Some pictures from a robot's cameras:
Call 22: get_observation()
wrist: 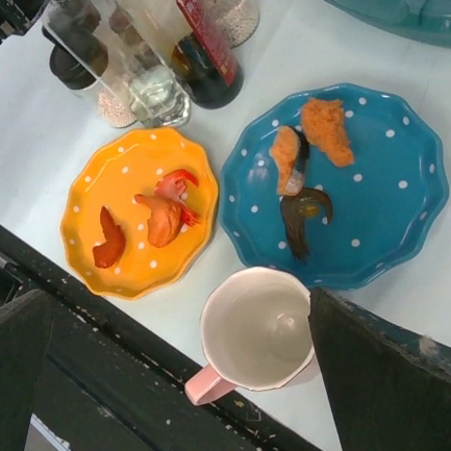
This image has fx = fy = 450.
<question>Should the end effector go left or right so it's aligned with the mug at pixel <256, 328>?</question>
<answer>right</answer>
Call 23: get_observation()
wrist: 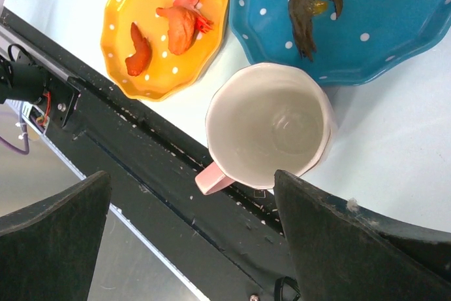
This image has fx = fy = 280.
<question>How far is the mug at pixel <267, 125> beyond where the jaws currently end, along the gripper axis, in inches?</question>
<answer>roughly 4.0 in</answer>
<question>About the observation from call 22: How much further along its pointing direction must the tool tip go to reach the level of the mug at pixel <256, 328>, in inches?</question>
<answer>roughly 4.2 in</answer>
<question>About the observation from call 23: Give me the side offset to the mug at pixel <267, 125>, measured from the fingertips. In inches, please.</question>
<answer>2.8 in to the right</answer>
